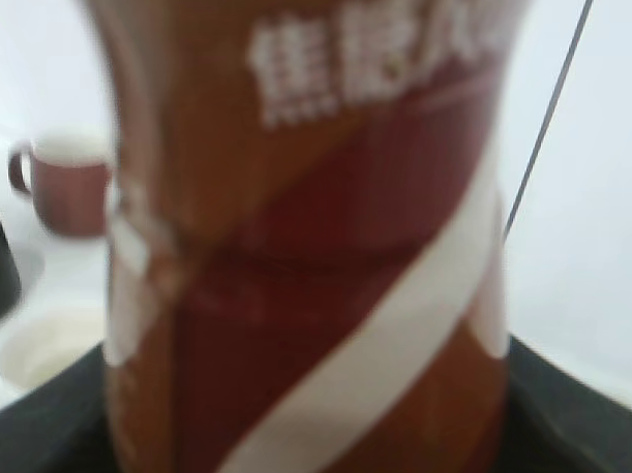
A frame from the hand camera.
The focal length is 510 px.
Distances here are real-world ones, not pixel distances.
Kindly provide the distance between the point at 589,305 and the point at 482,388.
roughly 38.2 cm

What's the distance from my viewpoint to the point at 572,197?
roughly 38.7 cm

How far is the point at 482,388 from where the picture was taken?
roughly 8.4 cm

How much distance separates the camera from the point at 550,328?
roughly 42.5 cm

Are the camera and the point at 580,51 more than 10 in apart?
yes

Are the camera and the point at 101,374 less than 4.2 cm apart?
no

